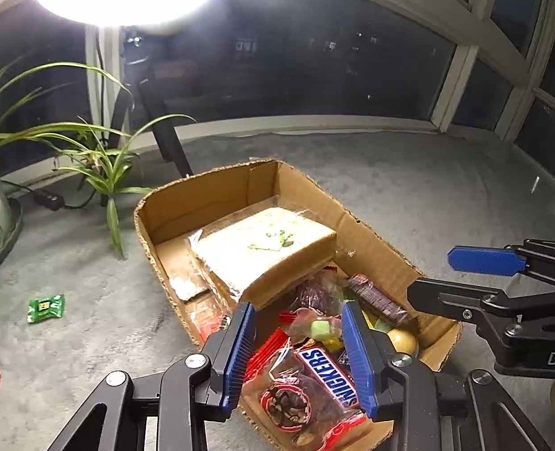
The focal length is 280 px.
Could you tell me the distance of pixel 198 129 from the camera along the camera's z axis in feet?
1.513

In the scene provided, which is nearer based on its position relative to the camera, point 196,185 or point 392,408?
point 392,408

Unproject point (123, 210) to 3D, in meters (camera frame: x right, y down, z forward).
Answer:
(-0.194, -0.021, 0.308)

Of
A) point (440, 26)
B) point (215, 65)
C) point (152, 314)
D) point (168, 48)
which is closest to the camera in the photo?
point (152, 314)

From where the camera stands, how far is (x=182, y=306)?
209 millimetres

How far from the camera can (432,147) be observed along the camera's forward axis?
0.622 meters

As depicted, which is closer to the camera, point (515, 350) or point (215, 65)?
point (515, 350)

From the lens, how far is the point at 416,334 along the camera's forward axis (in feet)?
0.676

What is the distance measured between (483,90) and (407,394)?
1.215 meters

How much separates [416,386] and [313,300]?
149 mm

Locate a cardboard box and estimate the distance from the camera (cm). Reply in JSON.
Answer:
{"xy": [161, 218], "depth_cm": 25.6}

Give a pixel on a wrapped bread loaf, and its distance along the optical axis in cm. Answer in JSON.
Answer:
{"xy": [266, 247], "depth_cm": 21.7}

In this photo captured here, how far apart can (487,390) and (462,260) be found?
4.79 inches

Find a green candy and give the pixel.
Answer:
[46, 308]

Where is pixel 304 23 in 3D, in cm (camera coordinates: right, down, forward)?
(4.2, -37.4, 40.6)

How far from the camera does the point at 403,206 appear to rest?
38.8cm

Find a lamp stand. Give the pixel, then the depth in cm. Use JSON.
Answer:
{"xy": [165, 138], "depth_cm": 29.7}

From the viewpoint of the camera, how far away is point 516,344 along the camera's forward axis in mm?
63

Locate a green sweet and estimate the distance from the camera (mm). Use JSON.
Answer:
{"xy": [319, 327], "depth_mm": 191}

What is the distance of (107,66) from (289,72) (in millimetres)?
330

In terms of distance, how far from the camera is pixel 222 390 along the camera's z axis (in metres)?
0.067

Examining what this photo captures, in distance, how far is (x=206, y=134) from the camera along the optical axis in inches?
18.26
